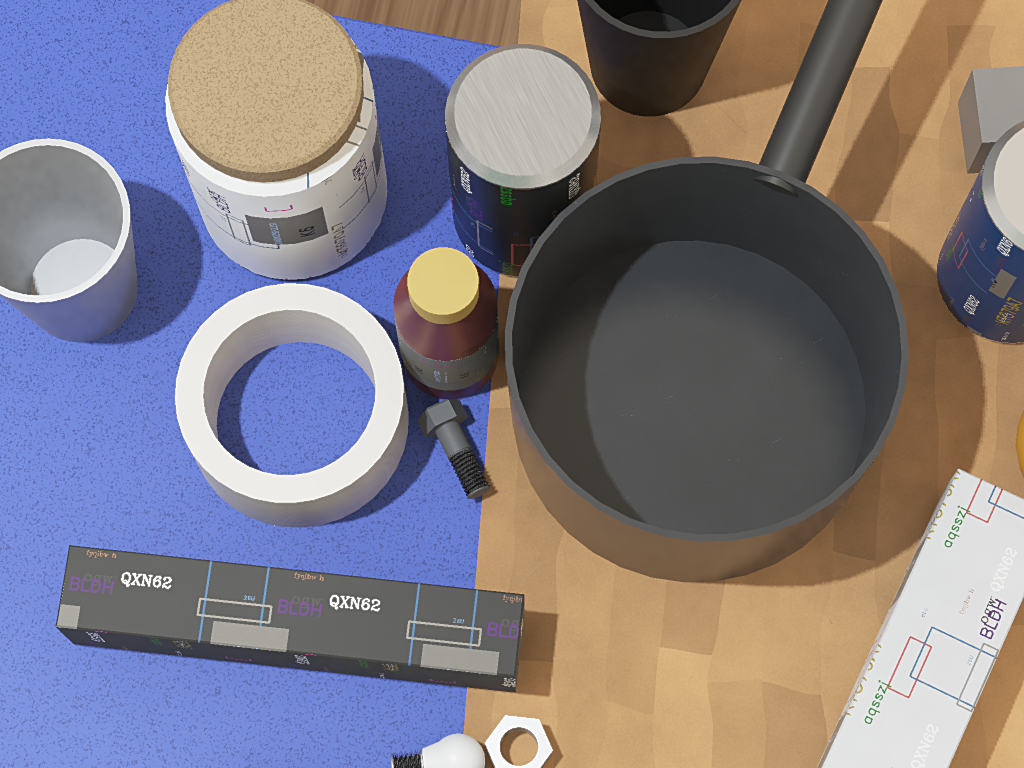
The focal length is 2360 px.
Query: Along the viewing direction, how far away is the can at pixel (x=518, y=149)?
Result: 38.9 in
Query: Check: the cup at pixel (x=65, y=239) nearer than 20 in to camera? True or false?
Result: false
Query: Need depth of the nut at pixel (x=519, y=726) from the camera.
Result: 40.5 in
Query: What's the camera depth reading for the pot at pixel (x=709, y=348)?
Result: 42.8 in
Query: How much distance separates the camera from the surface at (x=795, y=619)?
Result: 41.5 in
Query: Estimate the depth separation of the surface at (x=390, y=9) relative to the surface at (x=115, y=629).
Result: 33.9 in
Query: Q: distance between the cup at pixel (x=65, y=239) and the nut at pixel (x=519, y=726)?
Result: 12.3 in
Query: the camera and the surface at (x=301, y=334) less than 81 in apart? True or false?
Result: true
